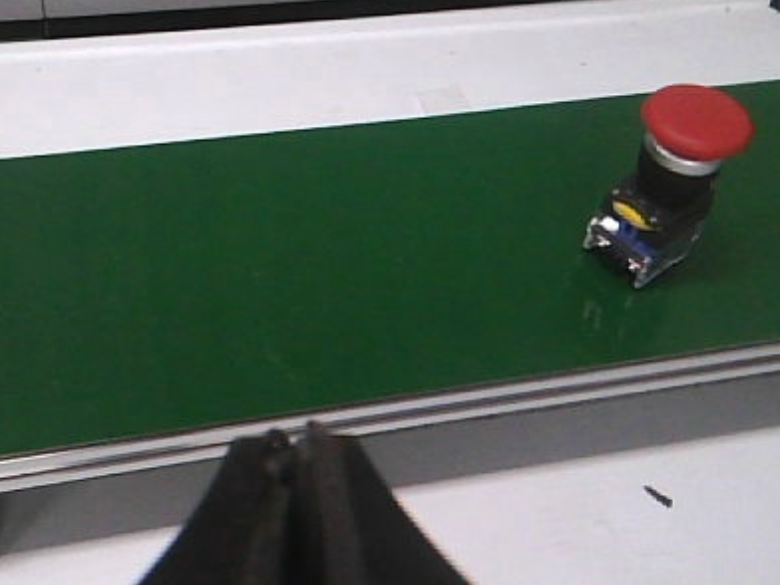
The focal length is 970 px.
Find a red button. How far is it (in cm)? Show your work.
Position in the image: (699, 122)
Edge pixels: (645, 122), (751, 122)
Size in the image = 751 - 645 = 106 px
True size ~ 3.6 cm
Distance = focal length * true size / size in the image = 970 * 3.6 / 106 = 32.9 cm
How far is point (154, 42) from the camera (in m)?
0.590
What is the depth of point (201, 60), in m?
0.582
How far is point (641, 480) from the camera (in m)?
0.417
